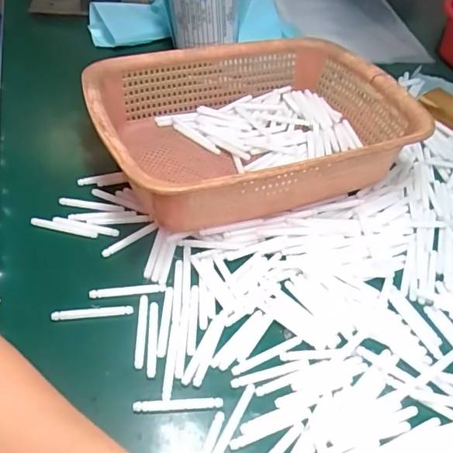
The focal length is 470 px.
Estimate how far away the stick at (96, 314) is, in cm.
34.9
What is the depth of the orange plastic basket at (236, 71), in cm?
45.9
